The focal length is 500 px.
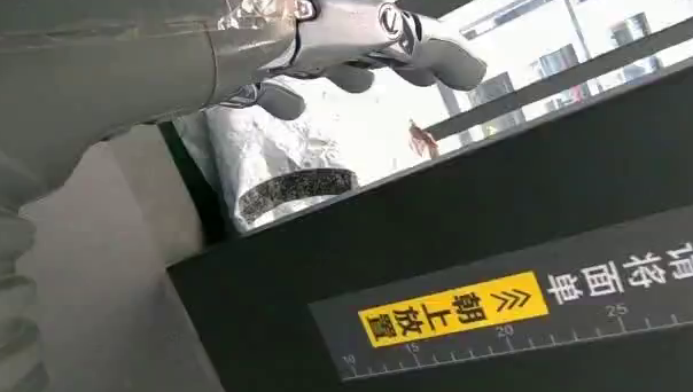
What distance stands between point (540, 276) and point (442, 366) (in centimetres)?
6.5

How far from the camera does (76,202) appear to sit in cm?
26.8

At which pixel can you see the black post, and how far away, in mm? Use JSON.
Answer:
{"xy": [560, 299], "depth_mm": 203}

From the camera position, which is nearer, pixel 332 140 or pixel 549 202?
pixel 549 202

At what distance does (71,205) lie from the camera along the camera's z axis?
0.265 m

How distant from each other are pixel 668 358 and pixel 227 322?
8.46 inches

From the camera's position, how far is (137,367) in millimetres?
260

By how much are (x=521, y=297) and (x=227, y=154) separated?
21.6 centimetres

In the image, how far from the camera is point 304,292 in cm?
25.6

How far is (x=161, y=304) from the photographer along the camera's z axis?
28.6 centimetres

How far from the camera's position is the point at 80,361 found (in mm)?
238

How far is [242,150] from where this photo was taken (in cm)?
34.2

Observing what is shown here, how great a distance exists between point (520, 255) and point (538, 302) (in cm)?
2.2

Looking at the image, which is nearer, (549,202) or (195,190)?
(549,202)

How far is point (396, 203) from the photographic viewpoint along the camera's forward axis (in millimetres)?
224

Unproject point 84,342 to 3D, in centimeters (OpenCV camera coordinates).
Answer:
(-12.7, 7.1, 24.3)

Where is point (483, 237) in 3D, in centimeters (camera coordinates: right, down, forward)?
(5.9, 1.8, 21.1)

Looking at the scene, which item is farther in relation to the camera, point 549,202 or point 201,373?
point 201,373
